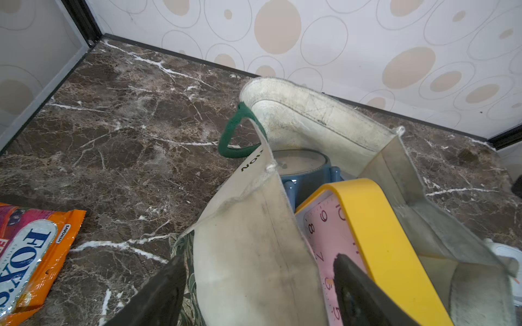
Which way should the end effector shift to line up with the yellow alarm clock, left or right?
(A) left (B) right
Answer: B
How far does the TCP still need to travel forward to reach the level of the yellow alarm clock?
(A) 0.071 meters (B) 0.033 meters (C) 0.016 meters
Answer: B
